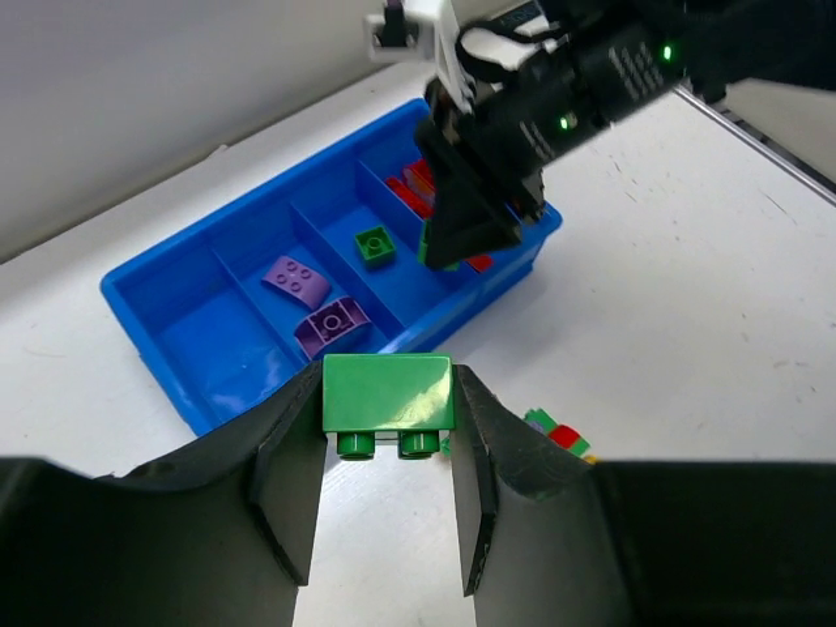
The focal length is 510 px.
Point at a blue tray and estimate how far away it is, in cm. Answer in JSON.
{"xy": [210, 329], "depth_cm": 47.4}
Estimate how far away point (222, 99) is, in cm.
55.5
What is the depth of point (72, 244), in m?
0.512
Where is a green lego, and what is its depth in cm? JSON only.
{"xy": [372, 392], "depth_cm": 12.4}
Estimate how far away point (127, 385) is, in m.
0.451
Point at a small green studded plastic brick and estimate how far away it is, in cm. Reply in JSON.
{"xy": [375, 244], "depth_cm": 51.2}
